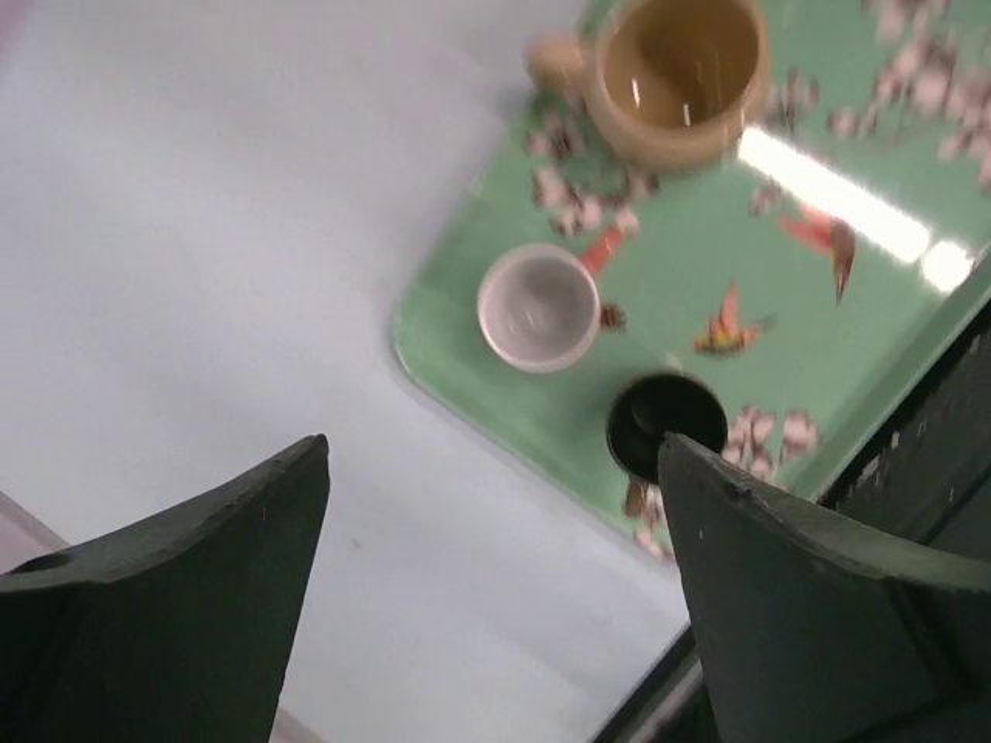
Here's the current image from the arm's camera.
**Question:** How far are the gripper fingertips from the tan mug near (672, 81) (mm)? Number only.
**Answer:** 338

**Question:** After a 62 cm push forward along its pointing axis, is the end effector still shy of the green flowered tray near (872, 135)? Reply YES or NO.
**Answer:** NO.

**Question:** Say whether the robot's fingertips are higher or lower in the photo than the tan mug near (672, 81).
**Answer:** Lower.

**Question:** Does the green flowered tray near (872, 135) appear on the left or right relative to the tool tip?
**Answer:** right

